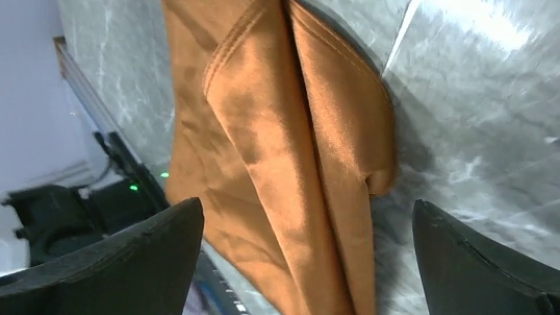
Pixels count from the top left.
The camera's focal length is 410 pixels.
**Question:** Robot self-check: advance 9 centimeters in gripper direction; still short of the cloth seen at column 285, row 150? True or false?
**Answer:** False.

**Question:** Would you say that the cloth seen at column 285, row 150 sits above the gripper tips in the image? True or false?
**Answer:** True.

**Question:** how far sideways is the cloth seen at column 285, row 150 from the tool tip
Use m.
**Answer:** Approximately 0.013 meters left.

